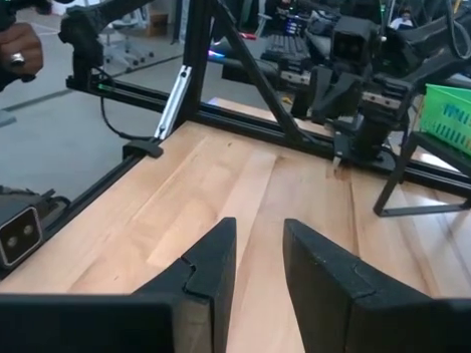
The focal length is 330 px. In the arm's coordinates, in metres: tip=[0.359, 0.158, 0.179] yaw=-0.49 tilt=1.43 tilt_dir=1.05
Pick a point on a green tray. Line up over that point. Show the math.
Green tray: pixel (465, 113)
Spot straight below the gripper: below the image
Error right in the image ~ 0.270 m
Error up in the image ~ 0.284 m
Image right, in the arm's axes = (cos(yaw), sin(yaw)) = (cos(-0.49), sin(-0.49)) = (0.882, -0.471)
Image up, in the arm's axes = (-sin(yaw), cos(yaw)) = (0.471, 0.882)
Move = error right * image right + error up * image up = 0.270 * (0.882, -0.471) + 0.284 * (0.471, 0.882) = (0.372, 0.123) m
Target = tip + move = (0.359, 0.158) + (0.372, 0.123) = (0.731, 0.281) m
Distance to move = sqrt(0.372**2 + 0.123**2) = 0.392 m
Lined up already (within 0.02 m)? 0.392 >= 0.02, so no
